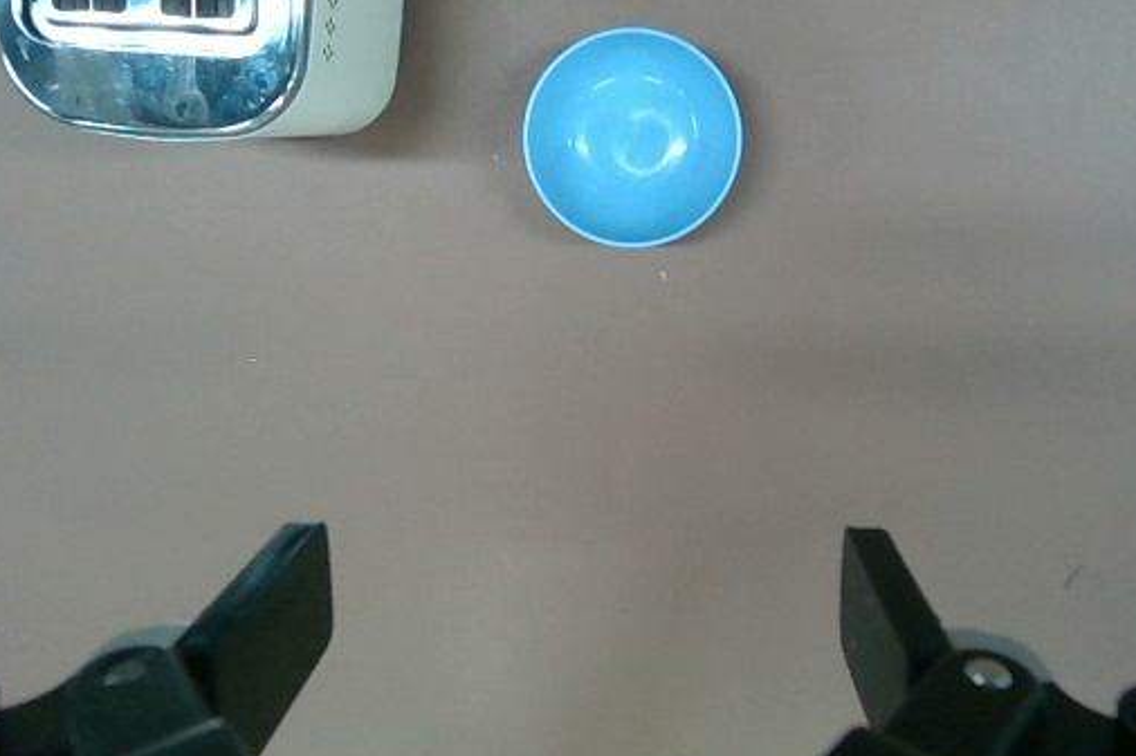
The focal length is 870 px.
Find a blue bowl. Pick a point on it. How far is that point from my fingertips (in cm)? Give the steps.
Where the fingertips would meet: pixel (585, 580), depth ≈ 16.4 cm
Blue bowl: pixel (629, 124), depth ≈ 57.3 cm
Forward = object depth − fingertip depth = 57.3 − 16.4 = 40.9 cm
Right of the fingertips ≈ 0.3 cm
Down from the fingertips ≈ -14.6 cm
Distance = √(forward² + right² + down²) = √(40.9² + 0.3² + (-14.6)²) = 43.4 cm
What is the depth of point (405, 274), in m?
0.604
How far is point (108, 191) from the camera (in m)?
0.598
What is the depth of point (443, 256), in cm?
60.3
